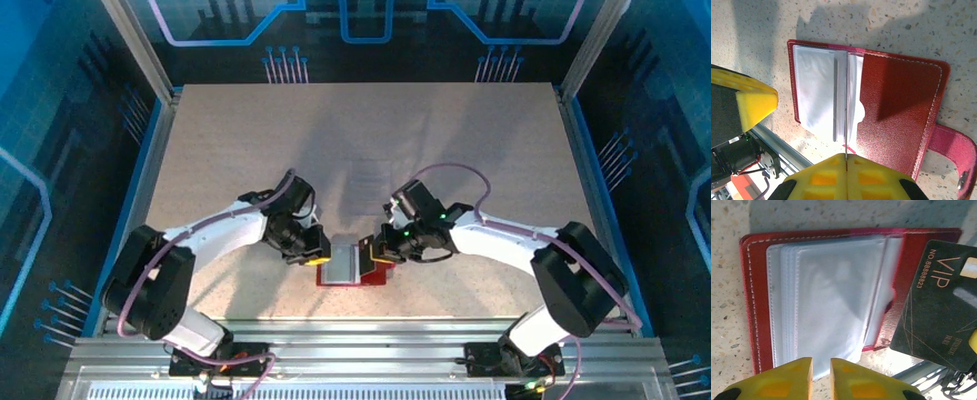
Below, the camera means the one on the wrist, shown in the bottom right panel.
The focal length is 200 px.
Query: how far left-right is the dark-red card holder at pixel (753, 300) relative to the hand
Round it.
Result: 3 centimeters to the left
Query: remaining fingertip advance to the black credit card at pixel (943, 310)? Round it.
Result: 4 centimeters
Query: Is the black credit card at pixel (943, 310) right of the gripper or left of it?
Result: right
